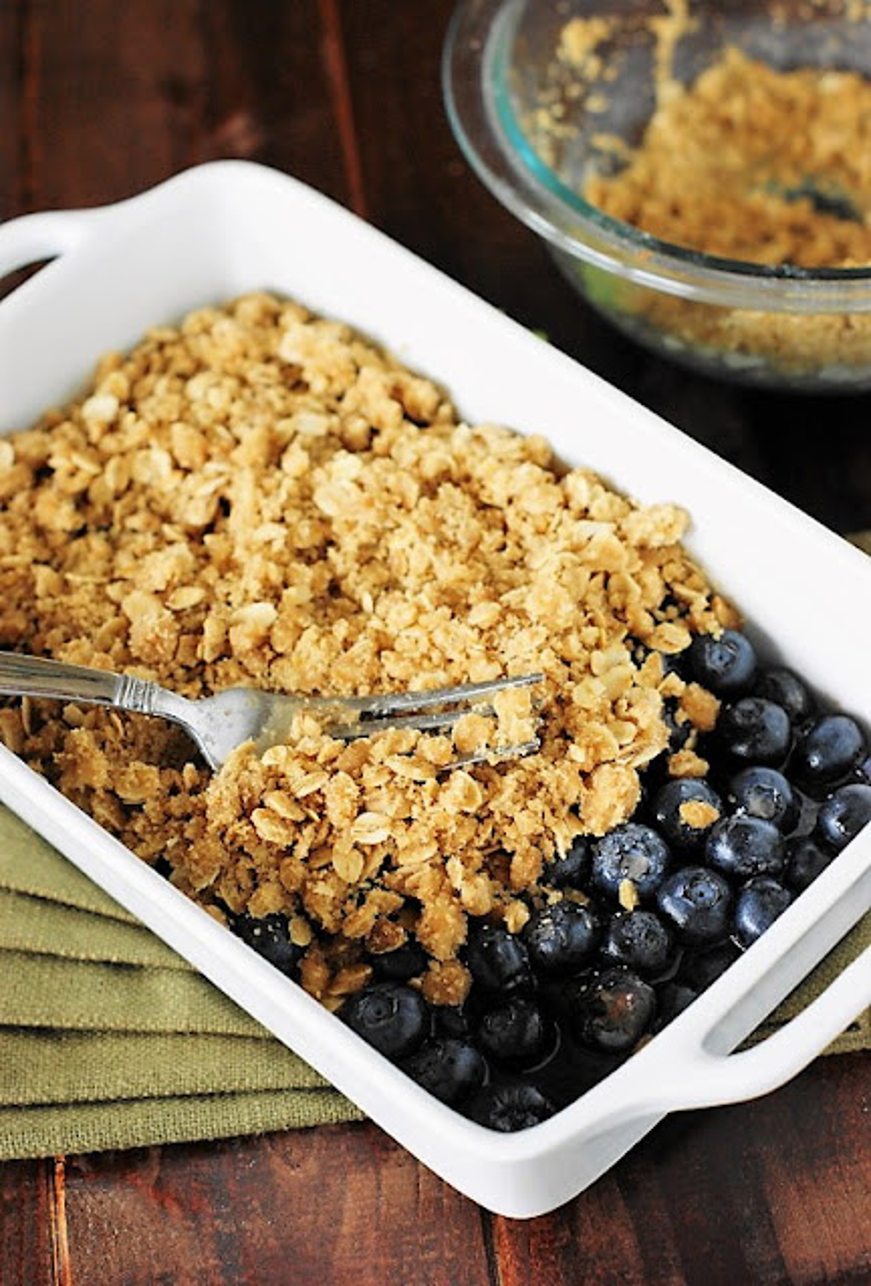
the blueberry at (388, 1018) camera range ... 407 millimetres
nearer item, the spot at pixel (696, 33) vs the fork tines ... the fork tines
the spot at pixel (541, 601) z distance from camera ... 441 millimetres
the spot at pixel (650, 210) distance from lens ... 538 millimetres
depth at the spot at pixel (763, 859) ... 424 millimetres
